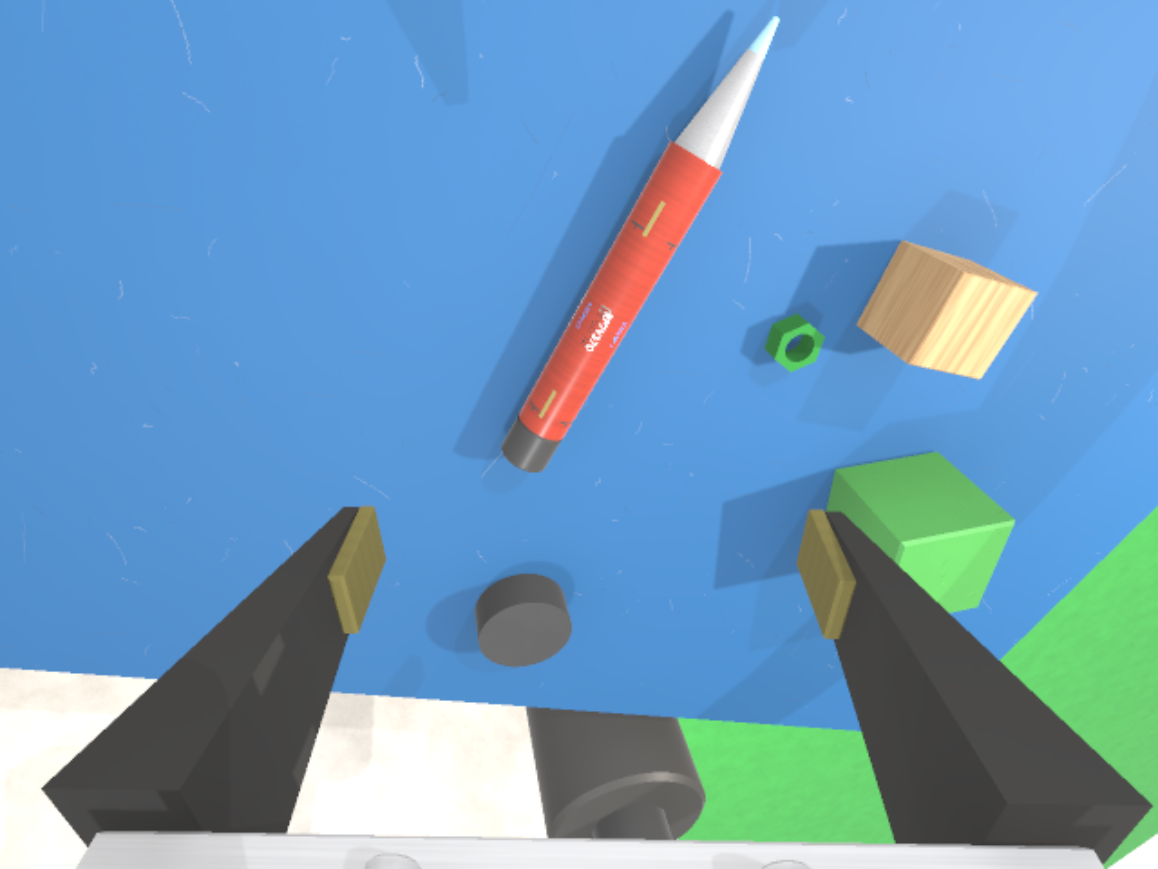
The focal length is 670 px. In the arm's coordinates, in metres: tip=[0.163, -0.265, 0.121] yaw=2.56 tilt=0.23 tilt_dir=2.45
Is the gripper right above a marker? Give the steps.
Marker: pixel (634, 265)
Spot straight below the gripper: (507, 287)
Offset right in the image ≈ 0.035 m
Offset up in the image ≈ 0.010 m
Image right, in the arm's axes = (cos(yaw), sin(yaw)) = (cos(2.56), sin(2.56)) = (-0.836, 0.549)
Image up, in the arm's axes = (-sin(yaw), cos(yaw)) = (-0.549, -0.836)
Move = offset right × image right + offset up × image up = 0.035 × (-0.836, 0.549) + 0.010 × (-0.549, -0.836) = (-0.035, 0.011) m
New position = tip + move = (0.163, -0.265) + (-0.035, 0.011) = (0.128, -0.254) m
Distance to move = √((-0.035)² + 0.011²) = 0.037 m
Lined up (within 0.02 m)? 0.037 ≥ 0.02, so no
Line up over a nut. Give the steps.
Nut: pixel (800, 350)
Spot straight below the gripper: (507, 287)
Offset right in the image ≈ 0.101 m
Offset up in the image ≈ -0.032 m
Image right, in the arm's axes = (cos(yaw), sin(yaw)) = (cos(2.56), sin(2.56)) = (-0.836, 0.549)
Image up, in the arm's axes = (-sin(yaw), cos(yaw)) = (-0.549, -0.836)
Move = offset right × image right + offset up × image up = 0.101 × (-0.836, 0.549) + (-0.032) × (-0.549, -0.836) = (-0.067, 0.082) m
New position = tip + move = (0.163, -0.265) + (-0.067, 0.082) = (0.096, -0.183) m
Distance to move = √((-0.067)² + 0.082²) = 0.106 m
Lined up already (within 0.02 m)? 0.106 ≥ 0.02, so no
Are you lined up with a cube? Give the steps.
Cube: pixel (943, 310)
Spot straight below the gripper: (507, 287)
Offset right in the image ≈ 0.129 m
Offset up in the image ≈ -0.007 m
Image right, in the arm's axes = (cos(yaw), sin(yaw)) = (cos(2.56), sin(2.56)) = (-0.836, 0.549)
Image up, in the arm's axes = (-sin(yaw), cos(yaw)) = (-0.549, -0.836)
Move = offset right × image right + offset up × image up = 0.129 × (-0.836, 0.549) + (-0.007) × (-0.549, -0.836) = (-0.104, 0.077) m
New position = tip + move = (0.163, -0.265) + (-0.104, 0.077) = (0.059, -0.188) m
Distance to move = √((-0.104)² + 0.077²) = 0.129 m
Lined up (within 0.02 m)? 0.129 ≥ 0.02, so no
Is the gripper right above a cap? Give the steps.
Cap: pixel (522, 620)
Spot straight below the gripper: (507, 287)
Offset right in the image ≈ -0.005 m (as if seen from straight overhead; perspective puts the point's pixel right of the landing spot)
Offset up in the image ≈ -0.130 m
Image right, in the arm's axes = (cos(yaw), sin(yaw)) = (cos(2.56), sin(2.56)) = (-0.836, 0.549)
Image up, in the arm's axes = (-sin(yaw), cos(yaw)) = (-0.549, -0.836)
Move = offset right × image right + offset up × image up = -0.005 × (-0.836, 0.549) + (-0.130) × (-0.549, -0.836) = (0.076, 0.106) m
New position = tip + move = (0.163, -0.265) + (0.076, 0.106) = (0.239, -0.159) m
Distance to move = √(0.076² + 0.106²) = 0.130 m
Lined up (within 0.02 m)? 0.130 ≥ 0.02, so no
